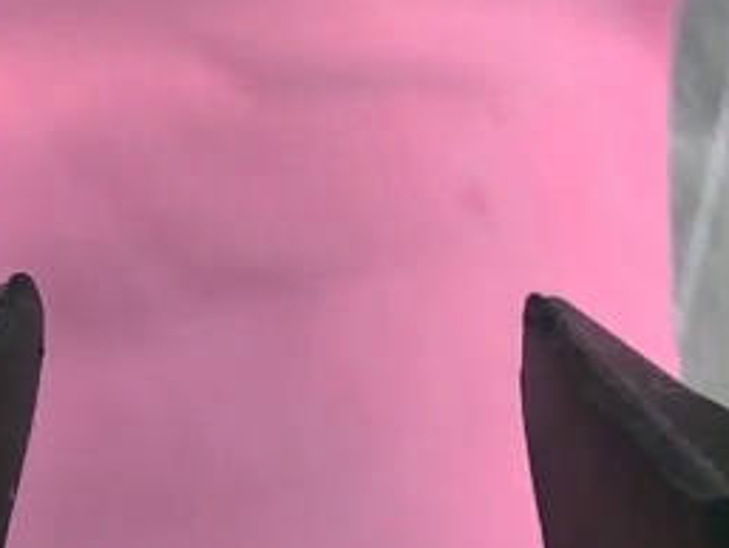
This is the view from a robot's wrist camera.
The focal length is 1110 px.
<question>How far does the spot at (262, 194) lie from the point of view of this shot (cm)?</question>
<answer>Roughly 25.1 cm from the viewpoint.</answer>
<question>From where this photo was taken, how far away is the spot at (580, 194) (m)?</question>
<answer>That's 0.295 m.</answer>
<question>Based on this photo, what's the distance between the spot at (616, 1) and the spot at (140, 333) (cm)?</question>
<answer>About 15.2 cm.</answer>
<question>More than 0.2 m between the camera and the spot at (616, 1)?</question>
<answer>Yes</answer>
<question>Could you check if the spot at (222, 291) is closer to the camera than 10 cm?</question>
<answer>No</answer>
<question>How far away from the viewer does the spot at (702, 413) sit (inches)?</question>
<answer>Looks like 4.1 in.</answer>
